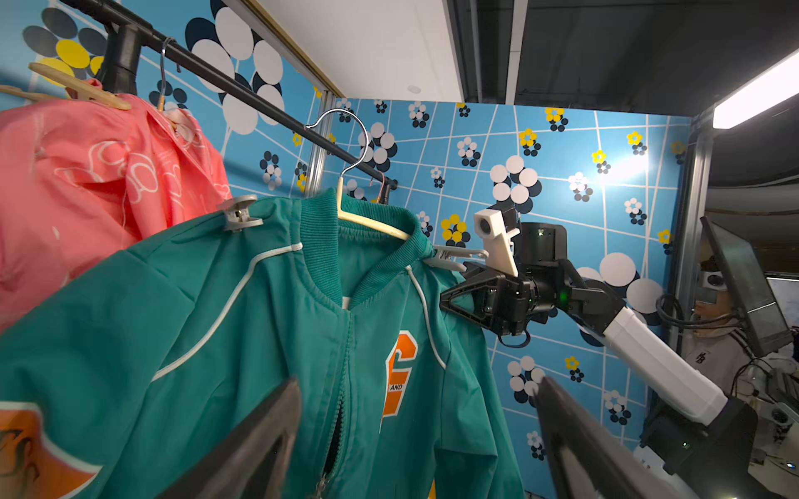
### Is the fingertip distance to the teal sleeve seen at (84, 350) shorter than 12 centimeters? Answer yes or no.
no

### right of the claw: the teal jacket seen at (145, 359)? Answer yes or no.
no

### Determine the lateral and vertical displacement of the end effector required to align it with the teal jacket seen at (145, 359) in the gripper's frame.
left: 17.2 centimeters, then down: 6.0 centimeters

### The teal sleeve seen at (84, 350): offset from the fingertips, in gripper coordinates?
left: 20.2 centimeters, then down: 4.9 centimeters, then forward: 6.1 centimeters

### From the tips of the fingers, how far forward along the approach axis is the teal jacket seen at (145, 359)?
roughly 6.4 centimeters

